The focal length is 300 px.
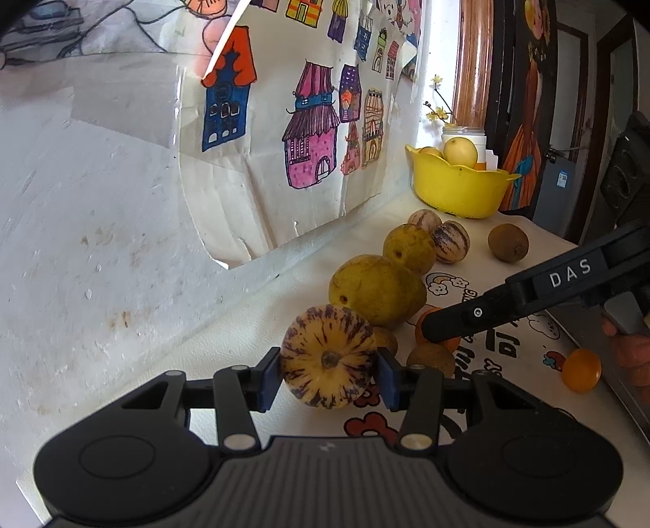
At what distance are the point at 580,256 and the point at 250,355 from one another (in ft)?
0.602

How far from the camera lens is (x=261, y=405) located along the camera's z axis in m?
0.101

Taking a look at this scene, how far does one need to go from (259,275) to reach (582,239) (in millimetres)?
2510

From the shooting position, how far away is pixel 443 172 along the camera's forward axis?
0.429 meters

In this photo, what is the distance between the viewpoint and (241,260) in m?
0.169

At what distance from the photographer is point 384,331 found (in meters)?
0.179

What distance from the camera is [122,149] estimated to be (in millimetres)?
108

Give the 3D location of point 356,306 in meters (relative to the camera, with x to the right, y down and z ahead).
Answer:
(0.017, 0.015, 0.181)

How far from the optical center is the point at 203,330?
0.188 metres

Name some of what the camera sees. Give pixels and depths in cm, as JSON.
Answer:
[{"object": "striped melon", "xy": [326, 361], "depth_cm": 12.9}, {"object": "yellow bowl", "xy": [458, 189], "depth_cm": 43.3}]

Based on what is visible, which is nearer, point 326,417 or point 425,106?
point 326,417

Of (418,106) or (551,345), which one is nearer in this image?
(551,345)

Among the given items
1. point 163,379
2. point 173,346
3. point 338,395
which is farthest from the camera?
point 173,346

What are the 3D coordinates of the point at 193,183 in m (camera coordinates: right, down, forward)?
(-0.075, -0.055, 0.150)

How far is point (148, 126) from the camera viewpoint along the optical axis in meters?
0.115

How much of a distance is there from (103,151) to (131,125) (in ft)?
0.062

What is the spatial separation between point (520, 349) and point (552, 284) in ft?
0.429

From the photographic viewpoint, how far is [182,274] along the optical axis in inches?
6.68
